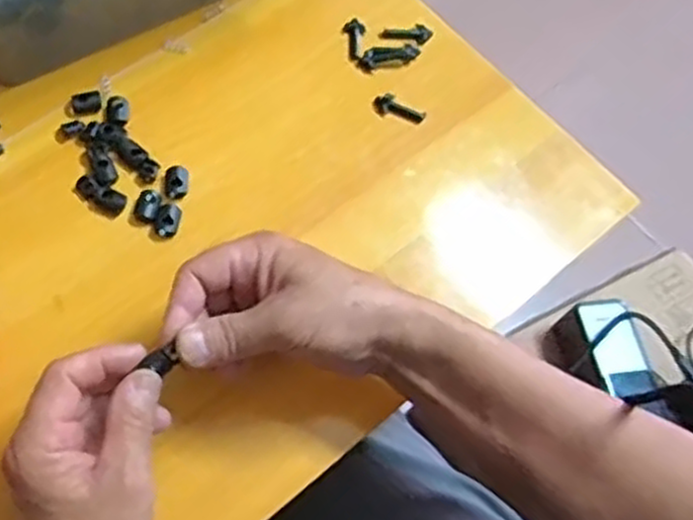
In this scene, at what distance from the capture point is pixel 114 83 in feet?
1.71

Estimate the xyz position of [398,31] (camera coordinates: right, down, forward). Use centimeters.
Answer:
(3.5, -16.8, 58.6)

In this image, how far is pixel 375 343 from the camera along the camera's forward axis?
15.88 inches

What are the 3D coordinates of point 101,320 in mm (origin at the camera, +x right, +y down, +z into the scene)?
(-152, 37, 458)

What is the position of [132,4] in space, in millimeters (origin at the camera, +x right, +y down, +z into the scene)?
(-150, -178, 523)

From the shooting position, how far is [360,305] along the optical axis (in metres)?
0.40

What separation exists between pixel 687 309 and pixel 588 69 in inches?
52.07

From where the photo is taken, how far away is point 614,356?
77.3 cm

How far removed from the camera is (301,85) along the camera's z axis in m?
0.56

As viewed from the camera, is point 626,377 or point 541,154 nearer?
point 541,154

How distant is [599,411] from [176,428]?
0.762 ft

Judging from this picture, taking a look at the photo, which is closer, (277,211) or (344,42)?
(277,211)

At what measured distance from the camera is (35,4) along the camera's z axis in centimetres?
47.1

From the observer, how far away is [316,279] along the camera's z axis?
1.311 ft

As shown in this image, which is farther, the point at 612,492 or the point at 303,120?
the point at 303,120

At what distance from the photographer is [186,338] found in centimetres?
39.1

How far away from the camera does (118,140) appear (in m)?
0.50

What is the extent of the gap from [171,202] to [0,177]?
0.11m

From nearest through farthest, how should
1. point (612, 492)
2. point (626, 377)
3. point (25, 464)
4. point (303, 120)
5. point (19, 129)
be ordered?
1. point (25, 464)
2. point (612, 492)
3. point (19, 129)
4. point (303, 120)
5. point (626, 377)

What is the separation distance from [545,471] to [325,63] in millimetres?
318

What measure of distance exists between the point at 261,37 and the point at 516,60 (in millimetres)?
1676

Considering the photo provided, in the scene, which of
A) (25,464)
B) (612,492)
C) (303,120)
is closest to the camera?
(25,464)

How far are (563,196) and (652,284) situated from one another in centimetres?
34.9
